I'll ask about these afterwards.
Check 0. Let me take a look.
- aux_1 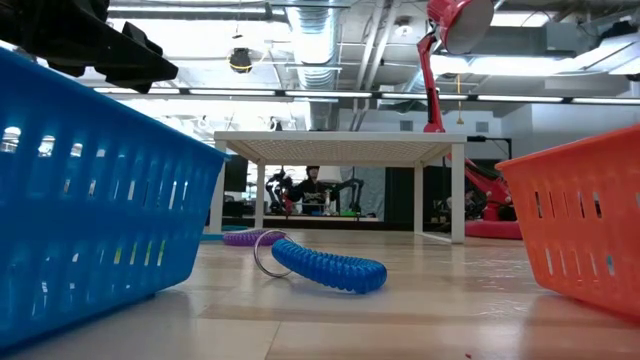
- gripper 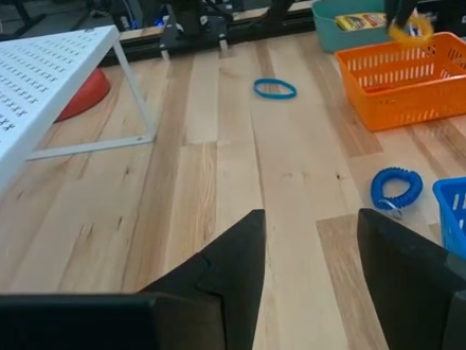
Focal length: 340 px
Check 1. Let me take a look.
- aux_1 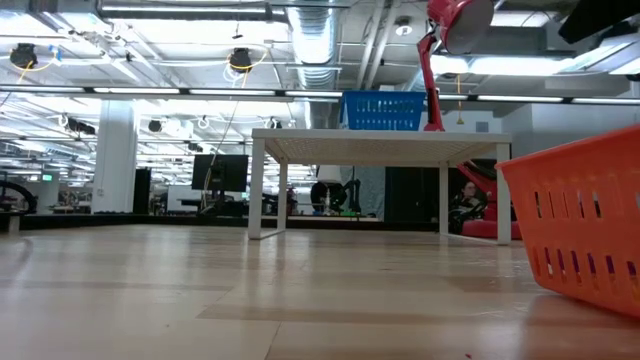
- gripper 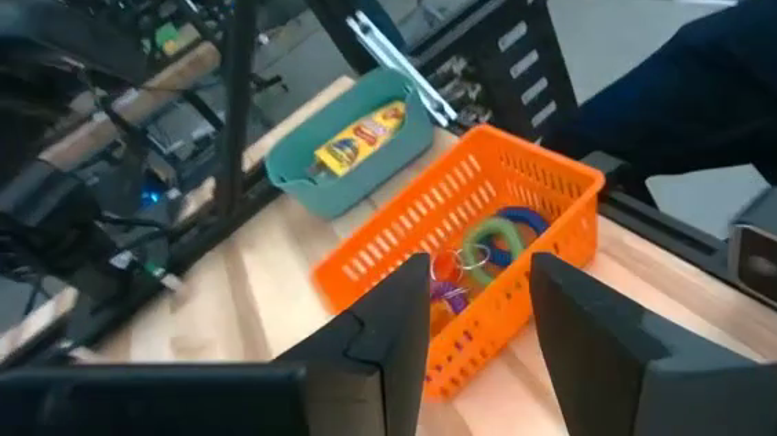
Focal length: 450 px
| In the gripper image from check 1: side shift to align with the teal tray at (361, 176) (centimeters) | left by 8.5 |
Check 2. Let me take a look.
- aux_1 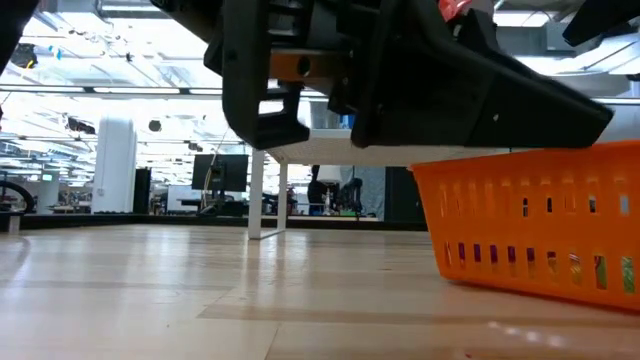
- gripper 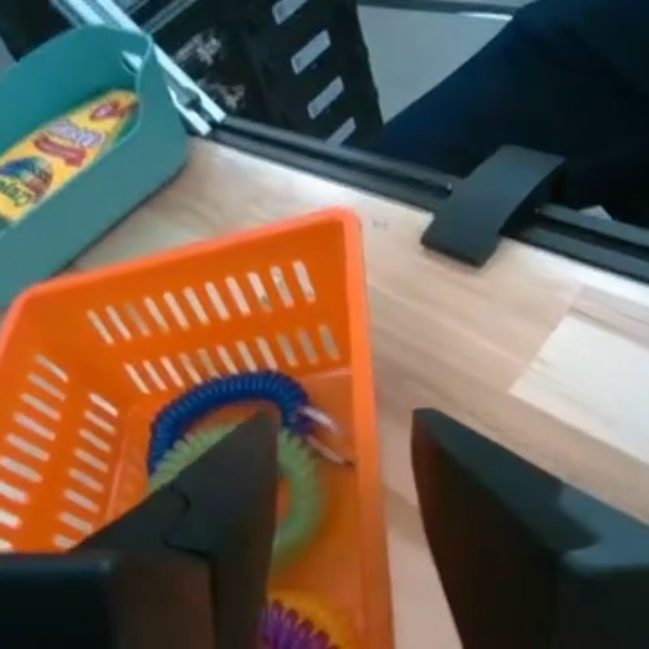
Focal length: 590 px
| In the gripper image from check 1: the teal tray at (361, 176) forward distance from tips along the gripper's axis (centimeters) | 28.3 |
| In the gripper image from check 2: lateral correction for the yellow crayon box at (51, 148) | left |
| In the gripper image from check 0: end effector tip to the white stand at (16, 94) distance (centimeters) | 24.9 |
